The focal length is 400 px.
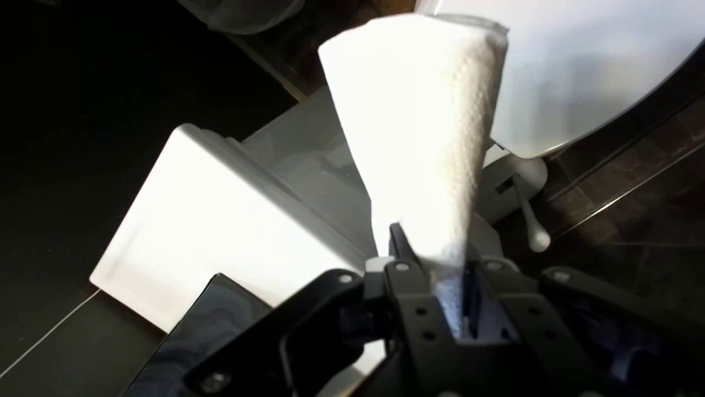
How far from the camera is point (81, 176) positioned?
0.487 meters

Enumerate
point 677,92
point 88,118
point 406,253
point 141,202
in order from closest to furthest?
point 406,253 → point 141,202 → point 88,118 → point 677,92

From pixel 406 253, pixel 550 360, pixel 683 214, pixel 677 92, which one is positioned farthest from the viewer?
pixel 683 214

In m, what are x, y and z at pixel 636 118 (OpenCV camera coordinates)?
(0.594, -0.173, 0.854)

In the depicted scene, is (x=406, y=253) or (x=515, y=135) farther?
(x=515, y=135)

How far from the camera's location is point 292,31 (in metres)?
1.035

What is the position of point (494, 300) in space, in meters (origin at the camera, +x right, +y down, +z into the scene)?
(0.039, 0.028, 0.112)

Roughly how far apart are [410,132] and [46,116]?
21.83 inches

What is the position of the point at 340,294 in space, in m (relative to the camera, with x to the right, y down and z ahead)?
(-0.004, 0.026, 0.113)

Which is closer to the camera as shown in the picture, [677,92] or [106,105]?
[106,105]

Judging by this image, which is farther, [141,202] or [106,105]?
[106,105]

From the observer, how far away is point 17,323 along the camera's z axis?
1.177ft

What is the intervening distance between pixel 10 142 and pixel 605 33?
72.9 centimetres

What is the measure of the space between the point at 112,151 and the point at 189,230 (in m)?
0.282

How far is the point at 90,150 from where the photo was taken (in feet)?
1.698

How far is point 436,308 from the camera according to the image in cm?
10.0

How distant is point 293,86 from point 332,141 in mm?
574

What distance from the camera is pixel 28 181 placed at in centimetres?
44.4

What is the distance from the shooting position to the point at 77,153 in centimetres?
50.4

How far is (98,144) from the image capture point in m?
0.531

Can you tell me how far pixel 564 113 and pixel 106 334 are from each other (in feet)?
2.068

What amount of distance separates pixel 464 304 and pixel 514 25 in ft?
1.648

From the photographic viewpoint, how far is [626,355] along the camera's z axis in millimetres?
104
